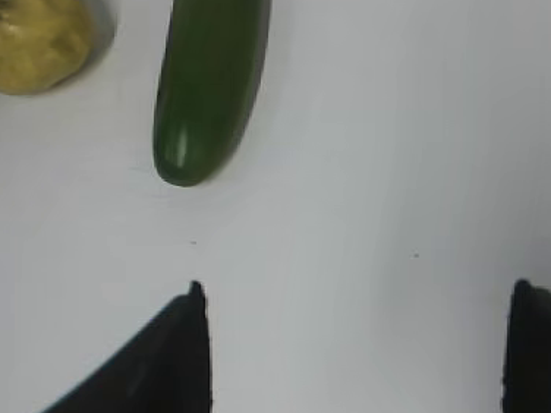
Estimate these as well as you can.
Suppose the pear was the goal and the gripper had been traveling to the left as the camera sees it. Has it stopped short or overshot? stopped short
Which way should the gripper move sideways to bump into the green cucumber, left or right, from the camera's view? left
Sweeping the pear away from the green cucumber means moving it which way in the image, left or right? left
